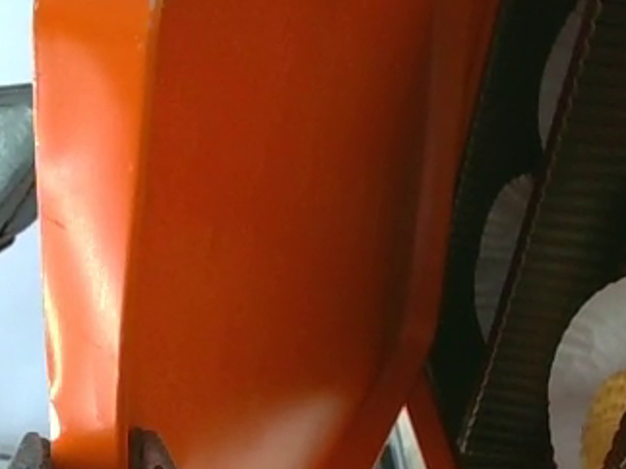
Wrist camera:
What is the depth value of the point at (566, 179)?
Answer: approx. 31.4 cm
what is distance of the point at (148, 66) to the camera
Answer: approx. 9.9 cm
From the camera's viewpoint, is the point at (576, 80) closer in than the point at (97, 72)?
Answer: no
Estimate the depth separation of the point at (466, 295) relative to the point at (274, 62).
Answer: approx. 24.4 cm
